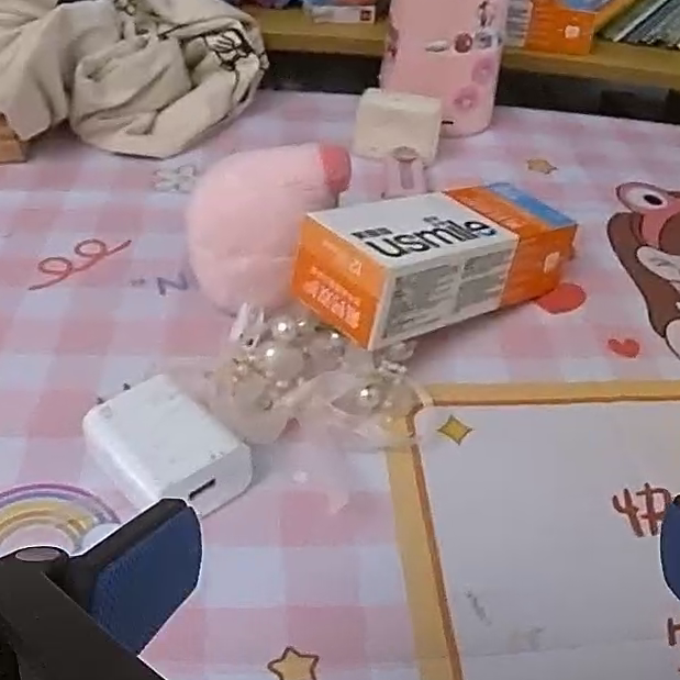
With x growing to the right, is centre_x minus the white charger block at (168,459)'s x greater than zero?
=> yes
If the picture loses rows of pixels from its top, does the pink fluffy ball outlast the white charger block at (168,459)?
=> no
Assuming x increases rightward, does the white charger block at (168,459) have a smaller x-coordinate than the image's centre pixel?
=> yes
